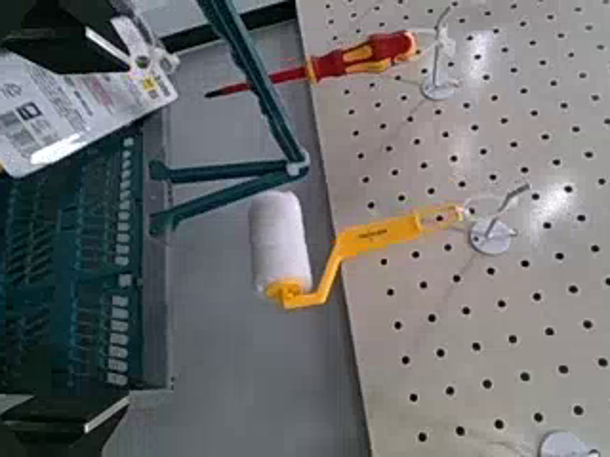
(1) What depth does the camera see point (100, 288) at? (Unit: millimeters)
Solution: 308 mm
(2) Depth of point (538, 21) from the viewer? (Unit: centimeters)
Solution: 42.7 cm
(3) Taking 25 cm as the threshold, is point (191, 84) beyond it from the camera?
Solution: yep
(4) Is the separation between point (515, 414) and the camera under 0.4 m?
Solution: yep
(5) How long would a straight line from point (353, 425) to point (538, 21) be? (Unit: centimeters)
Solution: 45.4 cm
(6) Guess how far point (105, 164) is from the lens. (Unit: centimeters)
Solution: 34.6 cm
